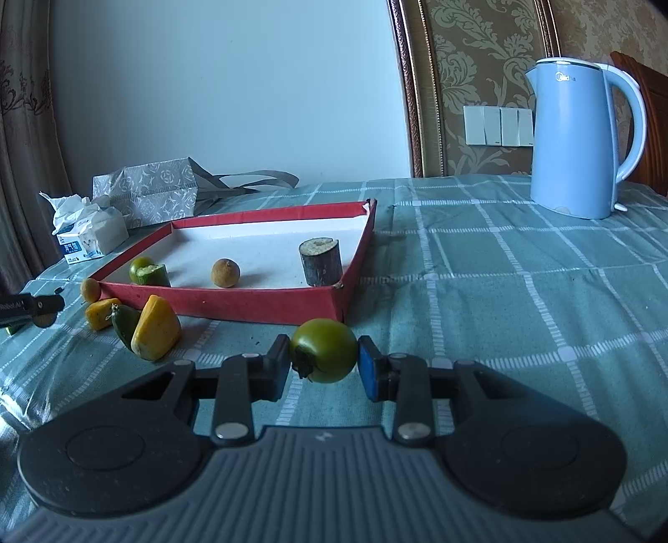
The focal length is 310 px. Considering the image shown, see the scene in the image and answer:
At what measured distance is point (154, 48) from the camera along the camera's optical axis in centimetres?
66.5

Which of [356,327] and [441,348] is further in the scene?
[356,327]

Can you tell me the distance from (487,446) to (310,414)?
126 mm

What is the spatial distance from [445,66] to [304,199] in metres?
0.424

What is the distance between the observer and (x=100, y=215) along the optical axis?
465 mm

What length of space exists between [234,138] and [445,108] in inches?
21.25

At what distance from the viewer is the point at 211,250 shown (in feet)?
1.289

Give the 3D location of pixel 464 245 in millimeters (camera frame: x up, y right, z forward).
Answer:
(21, 150, 304)

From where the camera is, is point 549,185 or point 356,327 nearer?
point 356,327

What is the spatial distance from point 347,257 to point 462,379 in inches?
9.61

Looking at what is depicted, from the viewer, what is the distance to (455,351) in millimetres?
181

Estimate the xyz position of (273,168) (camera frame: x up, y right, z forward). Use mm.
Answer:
(259, -130, 794)

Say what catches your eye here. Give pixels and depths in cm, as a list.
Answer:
- green tomato (325,350): 12.4 cm
- red tray (234,307): 23.4 cm

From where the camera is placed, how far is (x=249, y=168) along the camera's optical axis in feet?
2.642

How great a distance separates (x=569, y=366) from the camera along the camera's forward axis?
0.142 m

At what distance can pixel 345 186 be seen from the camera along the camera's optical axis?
1.907 feet

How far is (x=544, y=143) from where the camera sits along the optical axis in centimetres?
34.5
